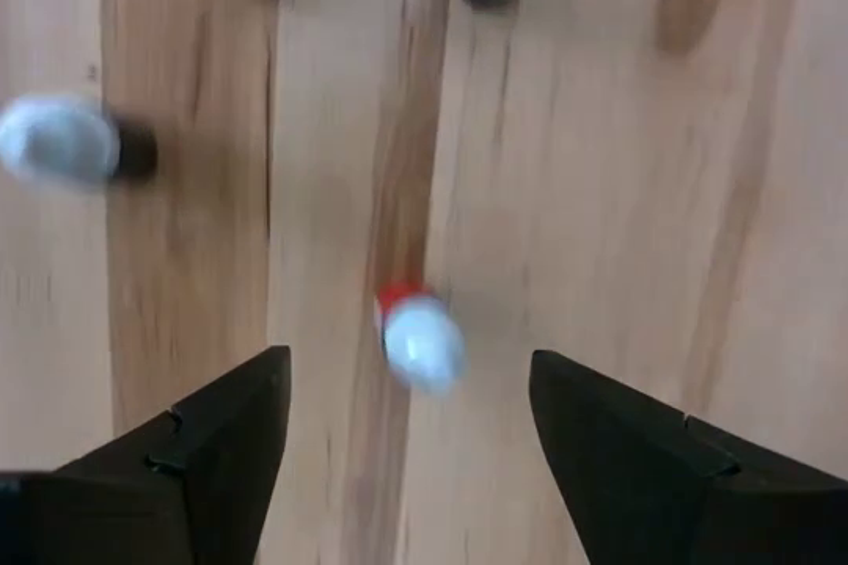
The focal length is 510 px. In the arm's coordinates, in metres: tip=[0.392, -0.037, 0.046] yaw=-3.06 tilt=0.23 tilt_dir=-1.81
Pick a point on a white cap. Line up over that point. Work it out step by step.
White cap: pixel (424, 344)
Going straight down, the gripper lands at: (421, 375)
Offset right in the picture ≈ 0.000 m
Offset up in the picture ≈ 0.007 m
Picture right, in the arm's axes = (cos(yaw), sin(yaw)) = (cos(-3.06), sin(-3.06)) = (-0.997, -0.082)
Picture up, in the arm's axes = (-sin(yaw), cos(yaw)) = (0.082, -0.997)
Move = offset right * picture right + offset up * picture up = 0.000 * (-0.997, -0.082) + 0.007 * (0.082, -0.997) = (0.001, -0.007) m
New position = tip + move = (0.392, -0.037) + (0.001, -0.007) = (0.393, -0.044) m
Length of the move = sqrt(0.001^2 + (-0.007)^2) = 0.007 m
Lined up to begin with (within 0.02 m)? 0.007 < 0.02, so yes
